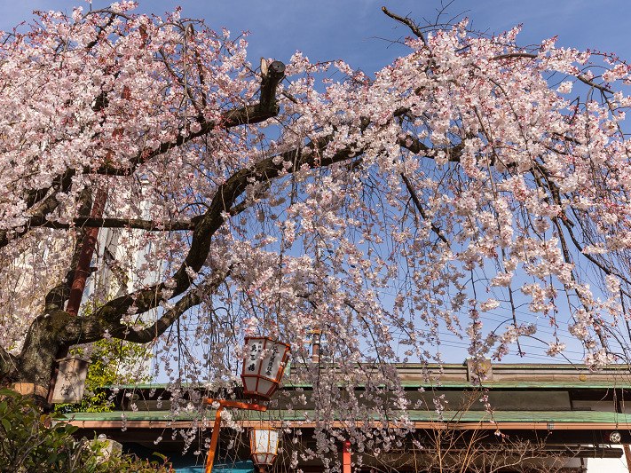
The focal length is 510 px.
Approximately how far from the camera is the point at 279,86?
5.39m

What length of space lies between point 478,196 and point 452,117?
2.05 ft

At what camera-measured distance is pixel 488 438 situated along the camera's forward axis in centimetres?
919

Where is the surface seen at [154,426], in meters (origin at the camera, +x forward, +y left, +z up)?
(8.65, 2.70, -3.20)

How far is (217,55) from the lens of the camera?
555cm

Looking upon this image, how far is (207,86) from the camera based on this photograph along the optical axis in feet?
17.6

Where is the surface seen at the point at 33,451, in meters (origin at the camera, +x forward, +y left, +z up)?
(2.51, 1.37, -1.05)

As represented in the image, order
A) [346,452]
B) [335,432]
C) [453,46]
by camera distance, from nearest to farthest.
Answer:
[453,46] → [335,432] → [346,452]

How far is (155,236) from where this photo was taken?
16.9 ft

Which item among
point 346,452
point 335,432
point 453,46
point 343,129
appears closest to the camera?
point 453,46

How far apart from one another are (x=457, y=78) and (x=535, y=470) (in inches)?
357

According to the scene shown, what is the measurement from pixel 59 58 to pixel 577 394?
11.8m

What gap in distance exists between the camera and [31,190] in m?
5.32

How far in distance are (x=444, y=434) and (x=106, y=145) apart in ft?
22.8

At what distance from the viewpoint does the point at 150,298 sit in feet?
17.7

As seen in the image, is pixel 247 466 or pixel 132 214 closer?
pixel 132 214

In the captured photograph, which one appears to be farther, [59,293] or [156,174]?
[59,293]

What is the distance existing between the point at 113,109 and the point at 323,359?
346 cm

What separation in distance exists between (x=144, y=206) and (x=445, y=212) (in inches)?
147

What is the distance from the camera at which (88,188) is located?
5962mm

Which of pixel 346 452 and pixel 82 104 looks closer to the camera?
pixel 82 104

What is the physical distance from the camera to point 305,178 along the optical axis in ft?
15.8

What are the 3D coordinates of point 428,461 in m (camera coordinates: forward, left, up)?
(9.87, -2.17, -4.33)
